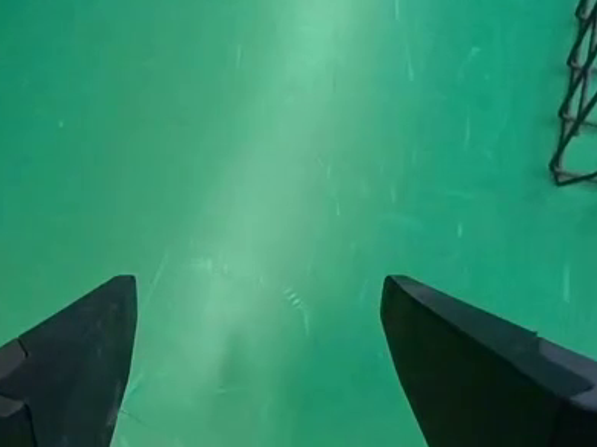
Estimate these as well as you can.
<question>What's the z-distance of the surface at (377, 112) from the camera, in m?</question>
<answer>0.257</answer>
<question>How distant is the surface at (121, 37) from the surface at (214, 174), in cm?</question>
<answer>9.9</answer>
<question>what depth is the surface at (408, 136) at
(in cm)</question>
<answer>25.4</answer>
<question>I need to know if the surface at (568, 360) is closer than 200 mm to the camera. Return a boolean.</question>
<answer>True</answer>
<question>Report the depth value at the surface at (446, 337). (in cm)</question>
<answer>8.5</answer>
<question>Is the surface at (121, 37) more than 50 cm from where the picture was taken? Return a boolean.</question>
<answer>False</answer>
